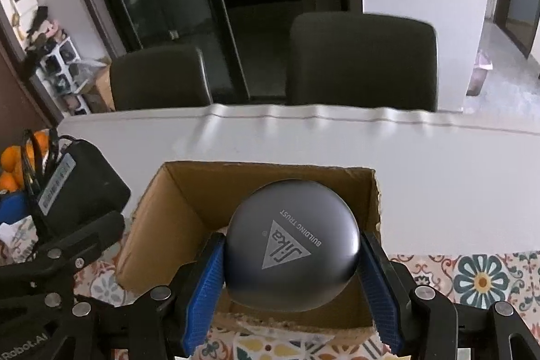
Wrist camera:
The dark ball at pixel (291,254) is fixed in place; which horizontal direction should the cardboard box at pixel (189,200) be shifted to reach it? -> right
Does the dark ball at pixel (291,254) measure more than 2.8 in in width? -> nope
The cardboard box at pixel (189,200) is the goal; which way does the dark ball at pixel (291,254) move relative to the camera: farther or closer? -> farther
